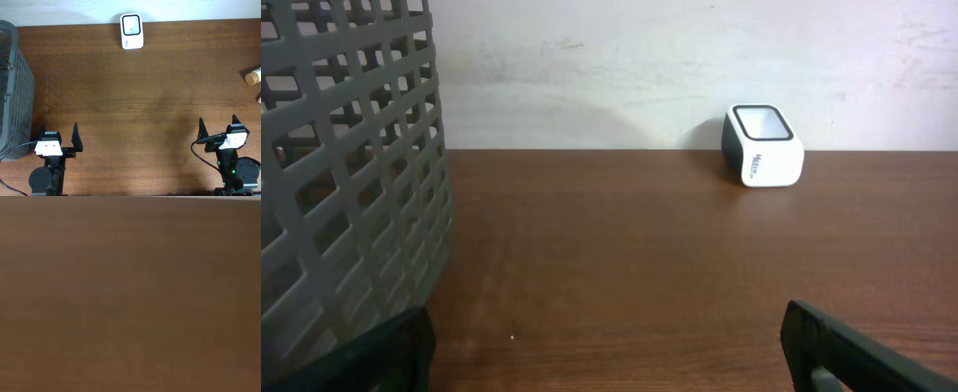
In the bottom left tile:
[INFO] the point at (198,319) z-depth: 410 mm
[INFO] camera-to-point at (117,221) distance: 561 mm
[INFO] viewer distance to the point at (253,309): 435 mm
[INFO] measured distance the point at (248,268) to the point at (198,319): 123 mm
[INFO] closer one (the point at (8,313), the point at (17,225)): the point at (8,313)
[INFO] measured depth of the point at (248,268): 498 mm
